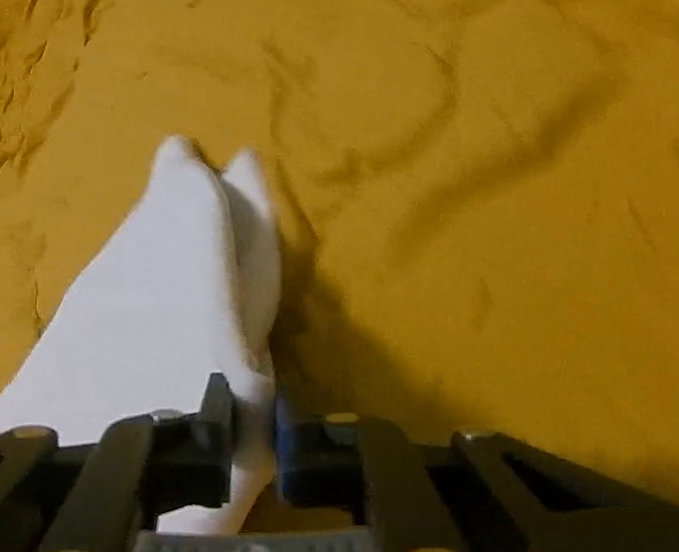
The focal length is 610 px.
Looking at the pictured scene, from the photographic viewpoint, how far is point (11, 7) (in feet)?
3.867

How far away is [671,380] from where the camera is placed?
160mm

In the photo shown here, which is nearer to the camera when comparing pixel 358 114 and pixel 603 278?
pixel 603 278

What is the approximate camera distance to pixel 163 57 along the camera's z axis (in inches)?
21.63

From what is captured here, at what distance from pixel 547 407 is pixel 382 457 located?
12.2cm

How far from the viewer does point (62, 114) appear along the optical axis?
2.447 feet

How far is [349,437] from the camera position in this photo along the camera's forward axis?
98 millimetres

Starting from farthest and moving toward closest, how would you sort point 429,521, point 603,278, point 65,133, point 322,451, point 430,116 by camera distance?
point 65,133 → point 430,116 → point 603,278 → point 322,451 → point 429,521

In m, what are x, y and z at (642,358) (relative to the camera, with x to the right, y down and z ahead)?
(0.093, 0.026, 0.170)

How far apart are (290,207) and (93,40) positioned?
65.0 cm

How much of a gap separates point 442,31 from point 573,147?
12.6cm

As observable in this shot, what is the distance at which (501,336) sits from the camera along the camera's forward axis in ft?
0.716

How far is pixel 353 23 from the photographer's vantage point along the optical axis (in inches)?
14.38

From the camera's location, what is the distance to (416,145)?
29.5 centimetres

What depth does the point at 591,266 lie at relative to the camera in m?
0.198

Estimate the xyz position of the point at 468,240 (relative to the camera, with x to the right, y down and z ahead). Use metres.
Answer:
(0.053, -0.014, 0.251)

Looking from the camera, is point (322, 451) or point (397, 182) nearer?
point (322, 451)

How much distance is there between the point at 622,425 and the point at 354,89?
0.241 m

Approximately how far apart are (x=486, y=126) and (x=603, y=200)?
0.265 feet

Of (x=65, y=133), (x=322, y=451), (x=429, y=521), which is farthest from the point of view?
(x=65, y=133)

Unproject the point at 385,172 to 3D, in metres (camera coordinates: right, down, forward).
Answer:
(0.023, -0.051, 0.304)

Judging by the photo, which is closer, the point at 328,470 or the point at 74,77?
the point at 328,470

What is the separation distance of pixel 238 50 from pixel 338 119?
0.507 feet
